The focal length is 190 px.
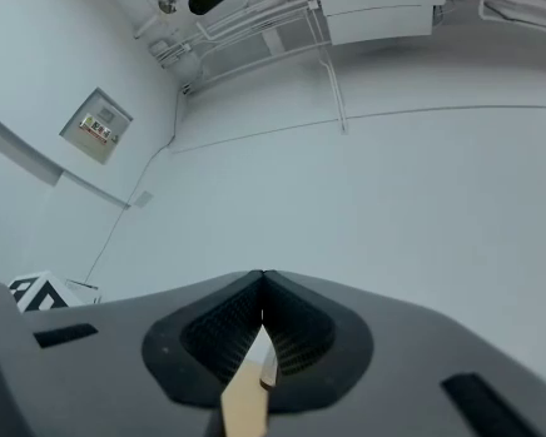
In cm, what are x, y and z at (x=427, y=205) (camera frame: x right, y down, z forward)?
(71.2, -3.0, 75.3)

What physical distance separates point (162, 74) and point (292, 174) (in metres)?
1.988

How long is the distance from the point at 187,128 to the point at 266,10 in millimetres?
1427

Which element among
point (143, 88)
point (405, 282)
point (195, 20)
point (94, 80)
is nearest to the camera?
point (405, 282)

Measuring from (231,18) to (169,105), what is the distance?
3.858ft

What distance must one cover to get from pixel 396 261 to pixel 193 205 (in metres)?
1.266

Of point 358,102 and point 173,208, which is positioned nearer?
point 358,102

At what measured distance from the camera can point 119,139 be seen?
1.332 meters

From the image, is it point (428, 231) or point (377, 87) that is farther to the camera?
point (377, 87)

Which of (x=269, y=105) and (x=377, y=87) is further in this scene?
(x=269, y=105)

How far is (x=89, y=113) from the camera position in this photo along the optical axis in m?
1.024

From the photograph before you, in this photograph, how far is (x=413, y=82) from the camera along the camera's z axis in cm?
93.5

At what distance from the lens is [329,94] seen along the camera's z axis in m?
1.181

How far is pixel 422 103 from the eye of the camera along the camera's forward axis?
34.57 inches

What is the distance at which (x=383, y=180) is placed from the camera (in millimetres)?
871

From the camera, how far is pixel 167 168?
1.656m

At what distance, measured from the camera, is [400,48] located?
1.055 meters

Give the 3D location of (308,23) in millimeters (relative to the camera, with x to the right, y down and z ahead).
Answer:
(357, -1689, 1128)

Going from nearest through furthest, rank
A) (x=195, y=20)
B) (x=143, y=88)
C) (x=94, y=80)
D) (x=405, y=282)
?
(x=405, y=282)
(x=94, y=80)
(x=195, y=20)
(x=143, y=88)

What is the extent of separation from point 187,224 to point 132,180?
2.881ft

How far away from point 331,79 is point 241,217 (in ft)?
3.893

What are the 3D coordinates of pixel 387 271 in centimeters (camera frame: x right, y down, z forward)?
(48.2, 23.5, 75.4)

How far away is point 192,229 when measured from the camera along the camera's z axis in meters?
1.236
